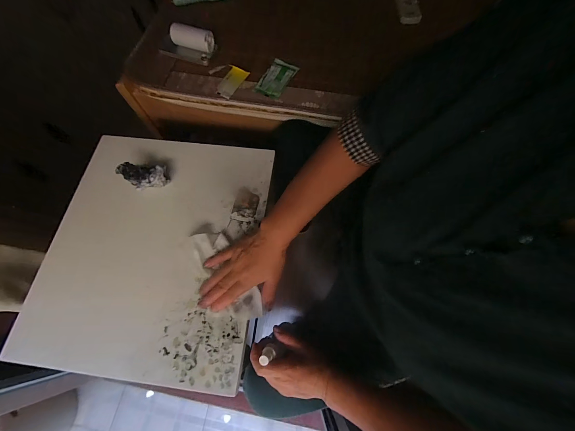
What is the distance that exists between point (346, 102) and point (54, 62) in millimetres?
810

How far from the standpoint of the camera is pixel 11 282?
44.7cm

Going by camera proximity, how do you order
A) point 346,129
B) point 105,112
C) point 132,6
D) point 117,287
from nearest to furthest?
point 346,129 < point 117,287 < point 132,6 < point 105,112

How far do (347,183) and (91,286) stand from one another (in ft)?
1.618

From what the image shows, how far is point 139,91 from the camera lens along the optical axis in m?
0.609

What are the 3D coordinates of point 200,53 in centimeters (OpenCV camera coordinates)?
(-21.7, -40.6, 61.4)

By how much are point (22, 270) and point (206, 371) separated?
0.406 m

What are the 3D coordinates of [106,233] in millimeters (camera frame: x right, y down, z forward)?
(-352, 36, 477)

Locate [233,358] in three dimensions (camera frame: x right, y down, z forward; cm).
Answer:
(-8.5, 22.5, 38.6)

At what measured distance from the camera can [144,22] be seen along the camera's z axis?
794mm

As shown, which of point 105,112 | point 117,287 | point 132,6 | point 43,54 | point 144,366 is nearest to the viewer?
point 144,366

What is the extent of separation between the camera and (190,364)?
0.384 m

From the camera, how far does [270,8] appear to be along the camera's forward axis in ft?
2.465

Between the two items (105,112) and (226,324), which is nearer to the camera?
(226,324)

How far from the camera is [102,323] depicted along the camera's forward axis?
419 mm

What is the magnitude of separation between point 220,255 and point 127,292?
17.7cm

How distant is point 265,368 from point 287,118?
51.7 cm

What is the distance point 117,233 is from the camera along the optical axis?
47.1 cm

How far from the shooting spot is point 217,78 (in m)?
0.585

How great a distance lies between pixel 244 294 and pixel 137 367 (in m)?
0.193

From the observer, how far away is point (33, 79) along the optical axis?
68.6cm

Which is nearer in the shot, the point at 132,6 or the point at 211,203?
the point at 211,203

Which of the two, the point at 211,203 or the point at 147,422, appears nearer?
the point at 211,203
